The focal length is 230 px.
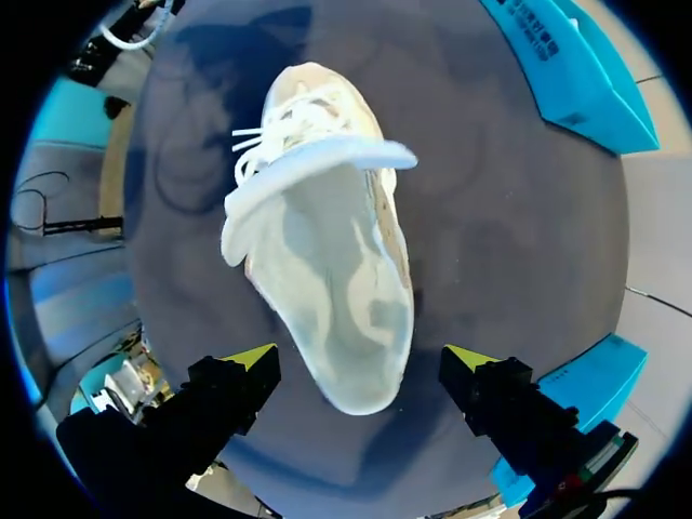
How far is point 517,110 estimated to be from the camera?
7.57 inches

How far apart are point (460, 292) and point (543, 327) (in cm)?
17.0

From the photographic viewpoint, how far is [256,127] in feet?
0.641

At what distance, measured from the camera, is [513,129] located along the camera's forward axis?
0.198m

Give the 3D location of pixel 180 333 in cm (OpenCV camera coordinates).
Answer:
(-25.5, 9.5, 23.5)

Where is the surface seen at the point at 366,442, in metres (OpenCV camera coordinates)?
(0.007, 0.271, 0.273)

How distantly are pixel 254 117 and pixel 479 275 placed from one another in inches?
12.10

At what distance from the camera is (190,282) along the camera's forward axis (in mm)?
223

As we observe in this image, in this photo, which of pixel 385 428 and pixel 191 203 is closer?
pixel 191 203

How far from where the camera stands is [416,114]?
197mm

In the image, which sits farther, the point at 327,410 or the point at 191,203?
the point at 327,410

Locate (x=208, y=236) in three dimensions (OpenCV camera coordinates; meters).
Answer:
(-0.174, -0.034, 0.215)

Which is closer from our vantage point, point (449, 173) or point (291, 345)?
point (449, 173)

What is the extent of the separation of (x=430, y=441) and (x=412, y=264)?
0.300m

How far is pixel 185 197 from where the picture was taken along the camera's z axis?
8.08 inches

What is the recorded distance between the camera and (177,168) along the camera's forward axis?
7.78 inches

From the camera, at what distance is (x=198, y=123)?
18.9 centimetres

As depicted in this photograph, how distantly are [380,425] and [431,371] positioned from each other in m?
0.115

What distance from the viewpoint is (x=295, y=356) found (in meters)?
0.242

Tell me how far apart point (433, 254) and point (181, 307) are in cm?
31.8

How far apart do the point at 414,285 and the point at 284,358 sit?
170 millimetres
